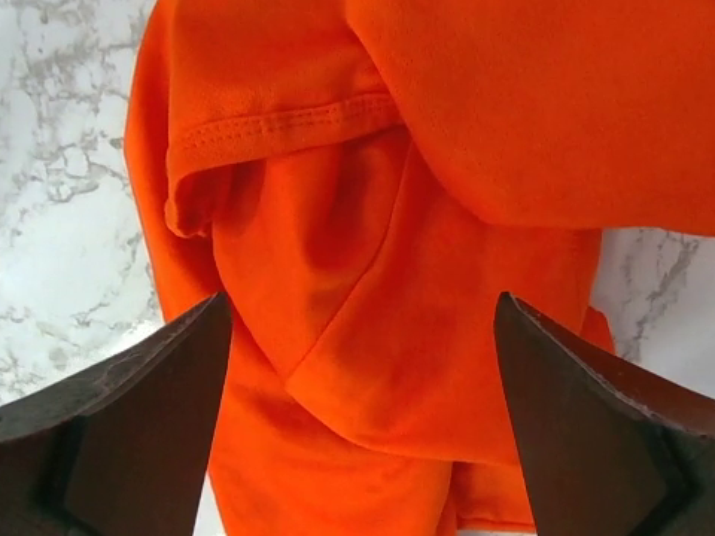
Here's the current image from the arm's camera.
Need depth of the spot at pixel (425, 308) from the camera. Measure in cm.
roughly 21.6 cm

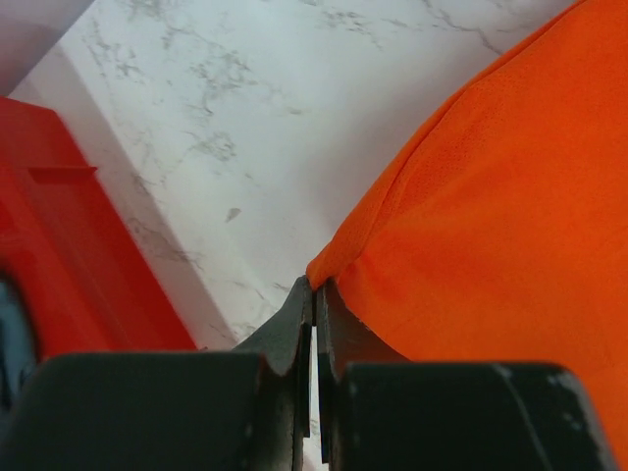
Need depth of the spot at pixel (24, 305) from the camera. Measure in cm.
roughly 30.4 cm

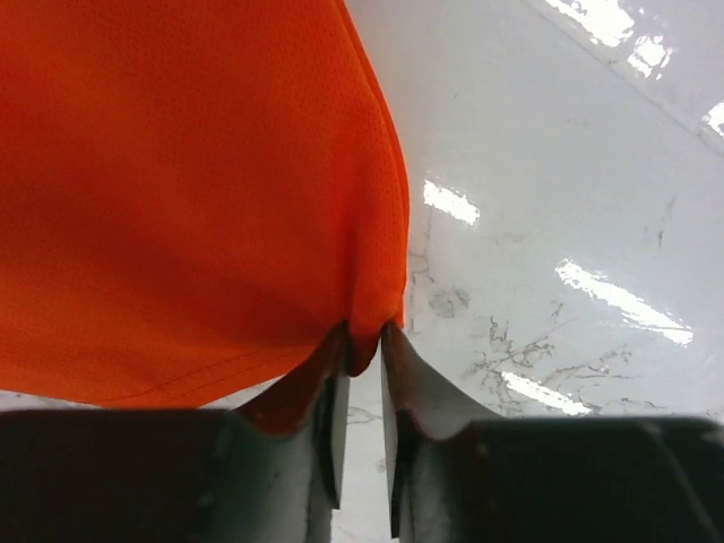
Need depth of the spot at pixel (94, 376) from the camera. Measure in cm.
roughly 15.4 cm

